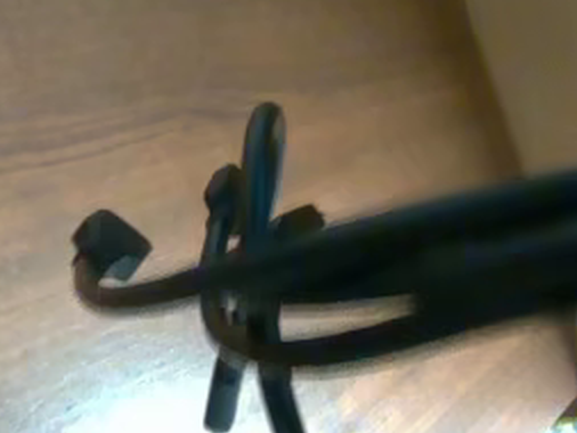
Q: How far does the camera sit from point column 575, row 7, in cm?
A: Point column 575, row 7 is at a depth of 80.4 centimeters.
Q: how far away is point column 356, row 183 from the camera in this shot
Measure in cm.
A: The camera is separated from point column 356, row 183 by 63.9 centimeters.
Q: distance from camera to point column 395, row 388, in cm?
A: Measured from the camera, point column 395, row 388 is 62.0 centimeters away.
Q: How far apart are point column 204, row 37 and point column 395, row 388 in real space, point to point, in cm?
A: The distance of point column 204, row 37 from point column 395, row 388 is about 31.9 centimeters.
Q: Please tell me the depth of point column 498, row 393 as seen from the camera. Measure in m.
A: Relative to the camera, point column 498, row 393 sits at a depth of 0.732 meters.
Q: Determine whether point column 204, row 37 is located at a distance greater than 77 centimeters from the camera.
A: no
